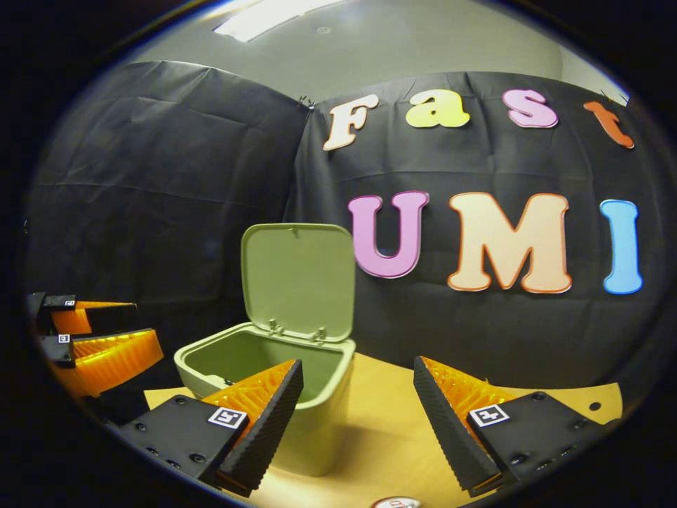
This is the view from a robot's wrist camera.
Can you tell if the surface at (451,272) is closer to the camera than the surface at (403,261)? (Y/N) Y
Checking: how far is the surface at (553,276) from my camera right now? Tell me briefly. Close to 397 millimeters.
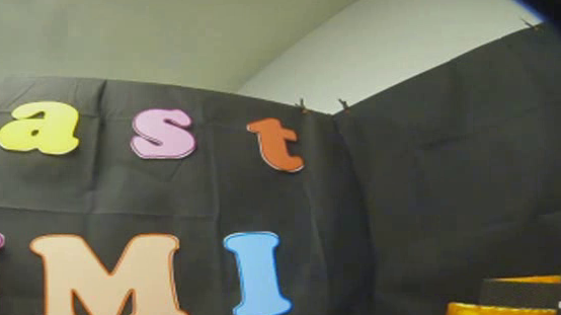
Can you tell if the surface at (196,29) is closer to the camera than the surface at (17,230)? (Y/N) N
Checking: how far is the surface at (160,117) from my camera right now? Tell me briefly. Close to 941 millimeters.
